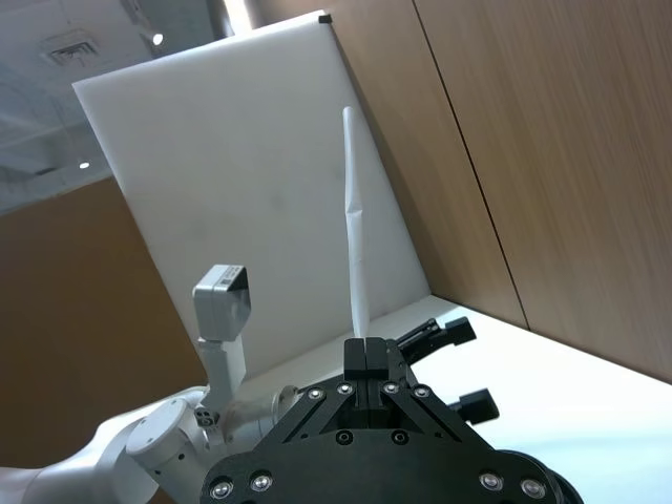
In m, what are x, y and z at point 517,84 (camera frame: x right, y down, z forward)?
(0.197, -0.184, 0.449)

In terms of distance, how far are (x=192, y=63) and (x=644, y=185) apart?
2.615 ft

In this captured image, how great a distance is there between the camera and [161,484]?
13.41 inches

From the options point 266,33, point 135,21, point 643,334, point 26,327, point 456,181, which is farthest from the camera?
point 135,21

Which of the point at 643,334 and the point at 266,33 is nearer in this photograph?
the point at 643,334

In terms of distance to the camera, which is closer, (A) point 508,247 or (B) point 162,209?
(A) point 508,247

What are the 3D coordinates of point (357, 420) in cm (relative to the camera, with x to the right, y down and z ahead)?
(0.7, 6.0, 14.7)

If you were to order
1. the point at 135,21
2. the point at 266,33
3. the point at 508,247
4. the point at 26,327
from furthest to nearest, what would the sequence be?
the point at 135,21
the point at 266,33
the point at 26,327
the point at 508,247

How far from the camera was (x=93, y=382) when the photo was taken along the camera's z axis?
81.4cm

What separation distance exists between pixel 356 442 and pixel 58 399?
914 mm

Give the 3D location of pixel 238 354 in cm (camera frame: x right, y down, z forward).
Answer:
(-7.5, 7.7, 31.0)

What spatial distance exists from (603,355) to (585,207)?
0.645 feet

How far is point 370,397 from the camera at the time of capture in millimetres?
150

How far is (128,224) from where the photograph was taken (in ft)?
2.671

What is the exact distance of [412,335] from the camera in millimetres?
332

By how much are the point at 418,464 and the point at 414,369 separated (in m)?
0.590

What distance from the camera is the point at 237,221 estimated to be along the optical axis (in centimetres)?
87.1

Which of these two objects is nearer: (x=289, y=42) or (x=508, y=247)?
(x=508, y=247)

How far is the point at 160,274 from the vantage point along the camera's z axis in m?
0.837

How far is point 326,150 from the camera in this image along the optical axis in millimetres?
912

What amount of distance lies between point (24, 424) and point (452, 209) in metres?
0.901

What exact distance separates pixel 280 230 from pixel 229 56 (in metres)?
0.374

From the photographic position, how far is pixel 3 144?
129.29 inches
